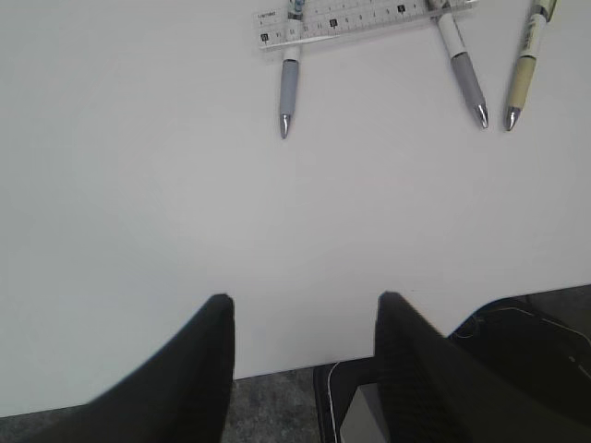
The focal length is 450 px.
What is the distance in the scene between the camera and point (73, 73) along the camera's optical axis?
33.2 centimetres

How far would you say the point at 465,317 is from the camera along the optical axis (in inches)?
12.34

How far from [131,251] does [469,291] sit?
23.6 centimetres

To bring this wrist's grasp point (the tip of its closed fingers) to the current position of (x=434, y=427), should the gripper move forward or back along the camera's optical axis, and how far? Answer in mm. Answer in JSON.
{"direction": "back", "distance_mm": 46}

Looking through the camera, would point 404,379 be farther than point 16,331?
No

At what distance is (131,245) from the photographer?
318mm

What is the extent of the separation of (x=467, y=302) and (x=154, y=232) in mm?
223

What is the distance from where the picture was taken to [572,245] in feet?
1.047

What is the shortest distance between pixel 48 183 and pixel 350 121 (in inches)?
8.61

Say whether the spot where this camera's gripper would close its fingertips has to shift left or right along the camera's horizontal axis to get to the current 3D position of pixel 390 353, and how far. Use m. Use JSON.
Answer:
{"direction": "right", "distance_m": 0.019}

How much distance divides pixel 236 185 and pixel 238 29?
0.382ft

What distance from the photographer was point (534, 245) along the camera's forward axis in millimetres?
319

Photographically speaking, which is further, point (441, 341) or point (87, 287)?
point (87, 287)

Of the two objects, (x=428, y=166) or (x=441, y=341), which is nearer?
(x=441, y=341)

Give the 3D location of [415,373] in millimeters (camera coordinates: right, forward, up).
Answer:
(22, 86, -31)

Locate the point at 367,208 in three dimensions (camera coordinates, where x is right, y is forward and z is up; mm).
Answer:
(50, 322, -1)

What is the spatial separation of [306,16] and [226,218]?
0.156 metres

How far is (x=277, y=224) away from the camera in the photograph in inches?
12.61

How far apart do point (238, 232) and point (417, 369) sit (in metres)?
0.244

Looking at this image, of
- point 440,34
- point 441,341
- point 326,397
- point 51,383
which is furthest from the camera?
point 326,397

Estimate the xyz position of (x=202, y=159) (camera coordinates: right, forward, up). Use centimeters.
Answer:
(-6.7, 32.6, 3.4)

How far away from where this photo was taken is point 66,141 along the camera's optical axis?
32.6cm

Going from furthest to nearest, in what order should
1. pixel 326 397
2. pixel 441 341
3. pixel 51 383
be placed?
pixel 326 397, pixel 51 383, pixel 441 341

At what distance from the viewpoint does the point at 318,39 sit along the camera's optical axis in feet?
1.071

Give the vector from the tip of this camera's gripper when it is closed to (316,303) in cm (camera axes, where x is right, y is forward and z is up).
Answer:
(1.1, 19.4, -3.5)

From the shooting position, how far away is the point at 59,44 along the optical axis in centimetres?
33.4

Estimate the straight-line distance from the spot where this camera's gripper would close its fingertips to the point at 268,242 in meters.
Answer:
0.200
